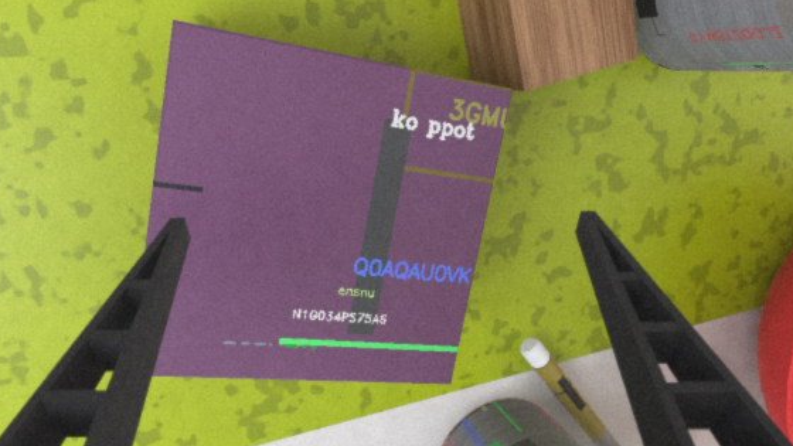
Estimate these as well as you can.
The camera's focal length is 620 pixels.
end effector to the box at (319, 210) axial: 45 mm
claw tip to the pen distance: 209 mm
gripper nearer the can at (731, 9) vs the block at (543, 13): the block
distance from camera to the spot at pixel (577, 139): 276 mm
